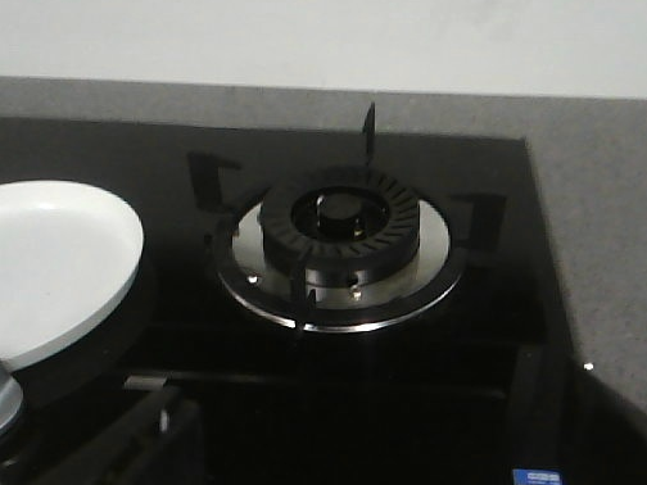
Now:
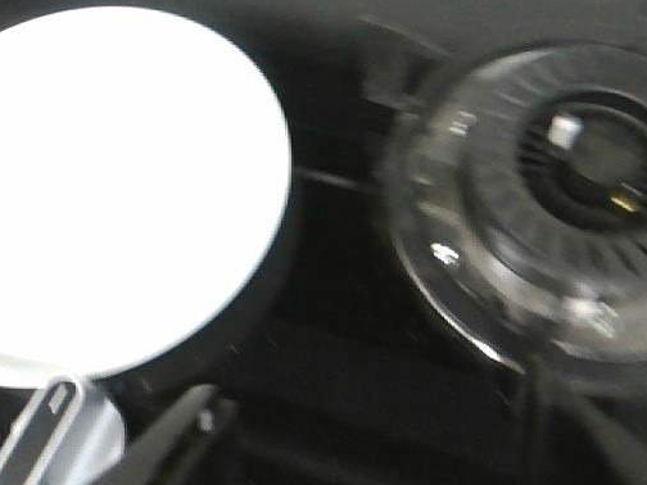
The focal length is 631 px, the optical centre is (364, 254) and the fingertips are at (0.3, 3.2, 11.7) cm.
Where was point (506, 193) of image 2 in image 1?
[284, 230]
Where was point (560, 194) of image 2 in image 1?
[317, 232]
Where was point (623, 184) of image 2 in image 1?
[352, 219]
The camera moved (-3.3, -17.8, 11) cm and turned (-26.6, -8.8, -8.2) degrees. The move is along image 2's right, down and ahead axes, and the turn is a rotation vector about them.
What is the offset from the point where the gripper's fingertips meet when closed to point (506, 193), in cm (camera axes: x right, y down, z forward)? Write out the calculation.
In image 1: (284, 230)
Lens distortion: small
Corrected for the turn = (284, 230) rotated by (26.6, 8.8, 8.2) degrees = (407, -97)
Parallax in y = -97 - 193 = -290 px
Pixels from centre = -97 - 254 = -351 px
Depth = (focal length × move down - pixels from centre × move ahead) / parallax = (631 × (-17.8) - (-351) × 11) / (-290) = (-11231.8 - (-3861)) / (-290) = -7370.8 / (-290) = 25.4 cm
Right of the camera = (x - centre x) × depth / focal length = (506 - 364) × 25.4 / 631 = 5.7 cm
Down from the camera = (y - centre y) × depth / focal length = (193 - 254) × 25.4 / 631 = -2.5 cm
Offset = (right, down, depth) - fingertips = (5.7, -2.5, 25.4) - (0.3, 3.2, 11.7) = (5.4, -5.7, 13.7) cm
Between the fingers? no
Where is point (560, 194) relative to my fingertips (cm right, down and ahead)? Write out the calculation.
In image 1: (317, 232)
Lens distortion: small
Corrected for the turn = (317, 232) rotated by (26.6, 8.8, 8.2) degrees = (443, -90)
Parallax in y = -90 - 194 = -284 px
Pixels from centre = -90 - 254 = -344 px
Depth = (focal length × move down - pixels from centre × move ahead) / parallax = (631 × (-17.8) - (-344) × 11) / (-284) = (-11231.8 - (-3784)) / (-284) = -7447.8 / (-284) = 26.2 cm
Right of the camera = (x - centre x) × depth / focal length = (560 - 364) × 26.2 / 631 = 8.1 cm
Down from the camera = (y - centre y) × depth / focal length = (194 - 254) × 26.2 / 631 = -2.5 cm
Offset = (right, down, depth) - fingertips = (8.1, -2.5, 26.2) - (0.3, 3.2, 11.7) = (7.8, -5.7, 14.5) cm
Between the fingers? no
